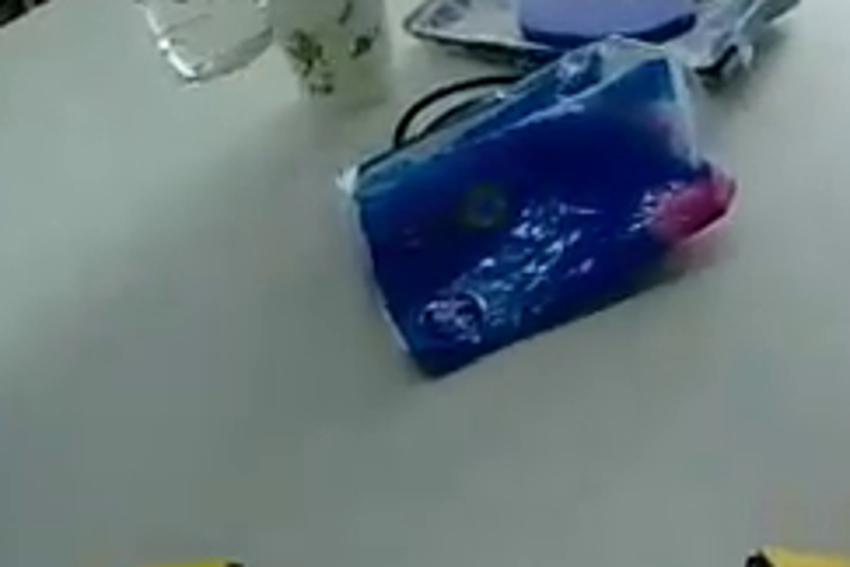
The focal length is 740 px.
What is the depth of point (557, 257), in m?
0.257
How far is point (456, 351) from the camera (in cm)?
24.4
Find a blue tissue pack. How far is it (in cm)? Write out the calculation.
Location: (536, 211)
Edge pixels: (376, 285), (692, 126)
Size in the image = sqrt((692 - 376)**2 + (285 - 126)**2) = 354 px
Real size ~ 13.0 cm
Distance from the camera = focal length * real size / size in the image = 740 * 13.0 / 354 = 27.2 cm
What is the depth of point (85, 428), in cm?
25.5
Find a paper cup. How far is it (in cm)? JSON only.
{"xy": [327, 5], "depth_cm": 35.8}
